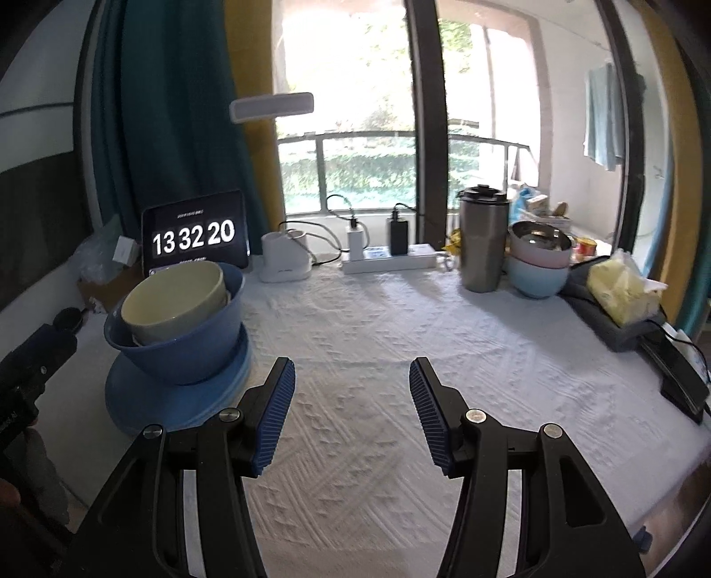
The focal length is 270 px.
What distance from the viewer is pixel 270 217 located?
560 millimetres

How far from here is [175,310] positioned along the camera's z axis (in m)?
0.269

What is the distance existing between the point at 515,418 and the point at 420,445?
97 millimetres

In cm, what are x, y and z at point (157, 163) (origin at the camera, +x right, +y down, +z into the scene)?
(-44.3, -28.8, 45.9)

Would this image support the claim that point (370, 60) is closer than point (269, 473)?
No

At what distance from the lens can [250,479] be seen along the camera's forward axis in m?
0.172

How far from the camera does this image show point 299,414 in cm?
23.9

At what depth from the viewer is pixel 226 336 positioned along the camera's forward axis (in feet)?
0.748

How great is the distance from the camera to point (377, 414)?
235mm

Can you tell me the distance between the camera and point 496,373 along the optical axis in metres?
0.262

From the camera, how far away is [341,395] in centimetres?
25.9

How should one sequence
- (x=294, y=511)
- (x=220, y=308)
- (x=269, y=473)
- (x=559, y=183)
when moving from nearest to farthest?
1. (x=294, y=511)
2. (x=269, y=473)
3. (x=220, y=308)
4. (x=559, y=183)

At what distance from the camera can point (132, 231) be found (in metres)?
0.542

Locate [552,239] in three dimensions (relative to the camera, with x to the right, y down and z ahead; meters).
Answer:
(0.341, -0.086, 0.370)

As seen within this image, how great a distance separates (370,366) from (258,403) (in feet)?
0.732

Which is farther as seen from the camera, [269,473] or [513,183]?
[513,183]

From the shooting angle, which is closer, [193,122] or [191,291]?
[191,291]

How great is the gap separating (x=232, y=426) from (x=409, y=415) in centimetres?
20.0

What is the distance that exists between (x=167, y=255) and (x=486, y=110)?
233.8 centimetres

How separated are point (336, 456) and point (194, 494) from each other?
130 millimetres

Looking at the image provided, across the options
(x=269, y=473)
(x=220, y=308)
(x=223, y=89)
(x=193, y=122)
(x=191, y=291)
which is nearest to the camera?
(x=269, y=473)

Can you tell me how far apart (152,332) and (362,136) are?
203.4 cm

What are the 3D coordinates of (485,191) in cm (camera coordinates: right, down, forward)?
(21.2, -15.6, 37.6)
